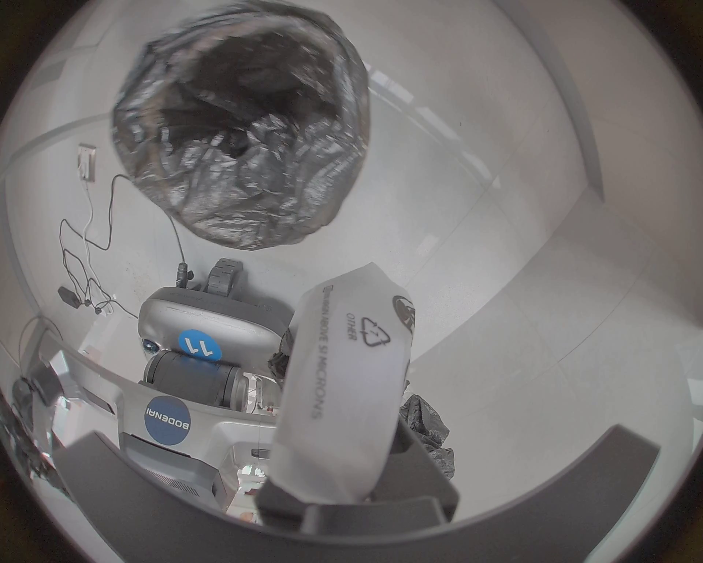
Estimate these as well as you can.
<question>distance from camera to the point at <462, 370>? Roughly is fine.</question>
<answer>77 cm</answer>
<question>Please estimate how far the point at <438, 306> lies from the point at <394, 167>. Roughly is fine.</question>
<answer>56 cm</answer>
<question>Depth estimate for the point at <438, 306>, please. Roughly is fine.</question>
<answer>73 cm</answer>
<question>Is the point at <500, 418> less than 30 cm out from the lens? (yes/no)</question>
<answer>No</answer>
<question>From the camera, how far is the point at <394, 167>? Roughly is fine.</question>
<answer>38 cm</answer>
